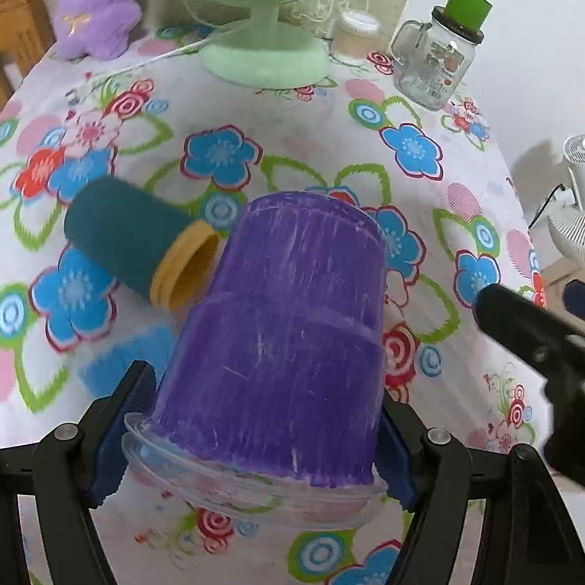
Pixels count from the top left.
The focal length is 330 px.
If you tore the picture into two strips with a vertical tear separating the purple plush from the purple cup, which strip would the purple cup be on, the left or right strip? right
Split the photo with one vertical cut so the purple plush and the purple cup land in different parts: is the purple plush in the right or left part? left
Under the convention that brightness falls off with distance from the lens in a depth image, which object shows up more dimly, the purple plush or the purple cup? the purple plush
